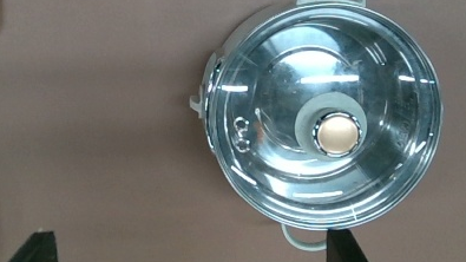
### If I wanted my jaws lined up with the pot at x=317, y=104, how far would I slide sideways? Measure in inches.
4.2 right

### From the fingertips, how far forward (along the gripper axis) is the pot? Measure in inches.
11.0

